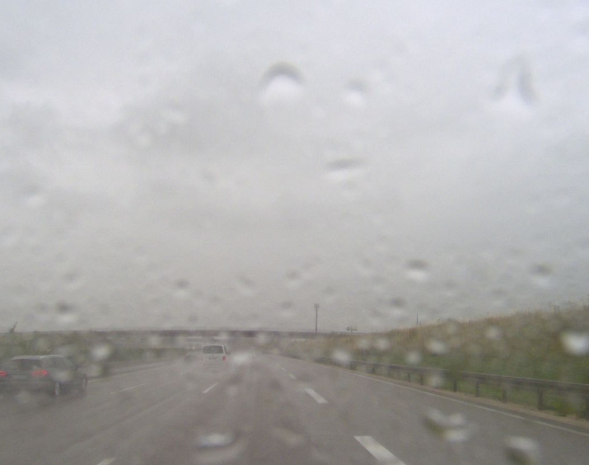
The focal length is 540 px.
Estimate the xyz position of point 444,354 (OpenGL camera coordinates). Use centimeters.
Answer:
(902, -729, -3284)

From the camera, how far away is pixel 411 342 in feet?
142

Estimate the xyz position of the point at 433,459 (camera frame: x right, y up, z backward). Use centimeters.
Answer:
(185, -299, -699)

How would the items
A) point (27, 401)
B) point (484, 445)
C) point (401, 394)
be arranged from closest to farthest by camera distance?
1. point (484, 445)
2. point (27, 401)
3. point (401, 394)

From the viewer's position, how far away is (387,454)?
7.51 m

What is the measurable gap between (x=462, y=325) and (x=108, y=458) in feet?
108

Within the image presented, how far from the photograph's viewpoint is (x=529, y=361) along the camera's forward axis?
22.5 meters

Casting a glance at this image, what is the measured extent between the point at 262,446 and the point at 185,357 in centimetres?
5038

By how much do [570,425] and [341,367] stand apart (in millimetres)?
33732

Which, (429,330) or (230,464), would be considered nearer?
(230,464)

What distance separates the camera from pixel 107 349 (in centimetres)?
3771

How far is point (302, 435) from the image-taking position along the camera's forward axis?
929cm

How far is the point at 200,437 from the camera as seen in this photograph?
9029mm

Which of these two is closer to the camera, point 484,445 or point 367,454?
point 367,454

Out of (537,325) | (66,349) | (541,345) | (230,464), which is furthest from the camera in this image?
(66,349)

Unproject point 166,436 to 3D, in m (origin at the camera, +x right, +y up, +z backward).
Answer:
(-2.25, -3.46, -8.84)

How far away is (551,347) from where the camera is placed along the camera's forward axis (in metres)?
22.4

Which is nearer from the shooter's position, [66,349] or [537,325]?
[537,325]

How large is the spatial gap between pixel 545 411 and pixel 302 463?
8496mm

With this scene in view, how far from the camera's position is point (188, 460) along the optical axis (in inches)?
280

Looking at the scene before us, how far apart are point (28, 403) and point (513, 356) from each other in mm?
20192

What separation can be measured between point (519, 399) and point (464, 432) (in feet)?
27.8

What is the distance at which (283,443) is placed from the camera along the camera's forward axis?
8.23 meters
